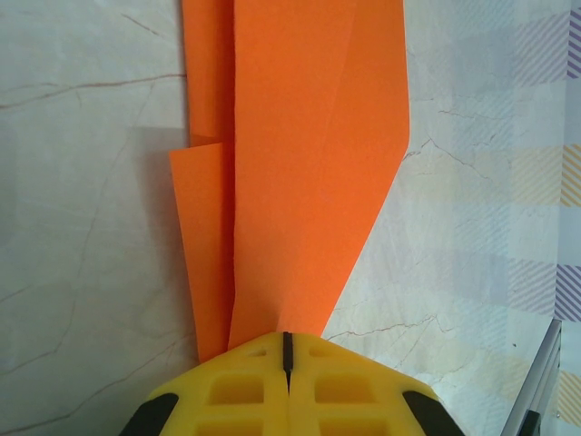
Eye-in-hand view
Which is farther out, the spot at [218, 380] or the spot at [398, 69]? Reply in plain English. The more distant is the spot at [398, 69].
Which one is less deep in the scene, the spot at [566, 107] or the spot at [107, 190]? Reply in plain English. The nearer one is the spot at [107, 190].
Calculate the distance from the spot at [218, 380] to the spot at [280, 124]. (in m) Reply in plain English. About 0.058 m, straight-line.
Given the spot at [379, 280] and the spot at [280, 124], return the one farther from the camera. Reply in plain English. The spot at [379, 280], I'd say.
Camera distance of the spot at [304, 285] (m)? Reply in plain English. About 0.101 m from the camera.
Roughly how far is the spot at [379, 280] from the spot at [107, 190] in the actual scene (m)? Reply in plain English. That's roughly 0.102 m.
